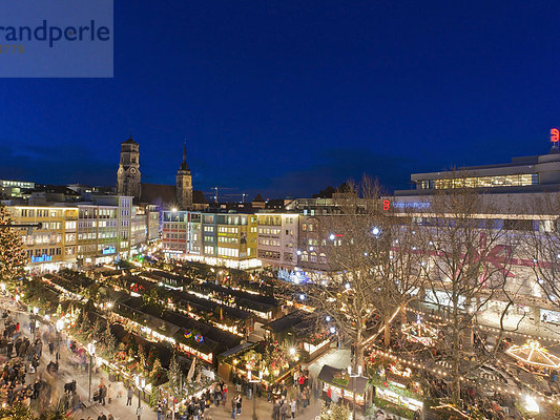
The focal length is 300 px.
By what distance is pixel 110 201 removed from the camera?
55.3m

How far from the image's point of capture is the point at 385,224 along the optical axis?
963 inches

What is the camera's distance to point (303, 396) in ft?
56.5

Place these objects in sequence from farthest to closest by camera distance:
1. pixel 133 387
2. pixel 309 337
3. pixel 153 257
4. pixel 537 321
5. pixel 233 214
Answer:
pixel 153 257 > pixel 233 214 > pixel 537 321 > pixel 309 337 > pixel 133 387

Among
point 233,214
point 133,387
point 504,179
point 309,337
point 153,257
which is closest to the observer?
point 133,387

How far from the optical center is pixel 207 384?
54.2 feet

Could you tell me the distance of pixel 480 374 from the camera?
1816 cm

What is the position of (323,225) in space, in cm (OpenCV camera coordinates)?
(520, 190, 3698)

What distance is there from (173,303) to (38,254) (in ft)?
86.9

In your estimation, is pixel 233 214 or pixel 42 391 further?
pixel 233 214

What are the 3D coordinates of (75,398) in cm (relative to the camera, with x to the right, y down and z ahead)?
(-1073, 988, 1538)

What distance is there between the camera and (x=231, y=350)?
63.6ft

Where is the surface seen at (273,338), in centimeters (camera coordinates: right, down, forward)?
(-47, 903, 2106)

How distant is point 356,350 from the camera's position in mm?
17922

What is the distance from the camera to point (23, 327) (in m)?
24.3

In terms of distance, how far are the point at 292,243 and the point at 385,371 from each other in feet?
95.9

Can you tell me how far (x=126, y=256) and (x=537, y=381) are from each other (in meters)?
57.2

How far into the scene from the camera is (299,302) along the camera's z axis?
1201 inches

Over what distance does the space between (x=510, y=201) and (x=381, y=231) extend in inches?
520

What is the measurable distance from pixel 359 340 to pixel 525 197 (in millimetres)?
23036

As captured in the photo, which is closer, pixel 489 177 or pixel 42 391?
pixel 42 391

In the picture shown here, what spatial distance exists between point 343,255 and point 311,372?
8.21 meters

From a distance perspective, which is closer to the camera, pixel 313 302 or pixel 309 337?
pixel 309 337
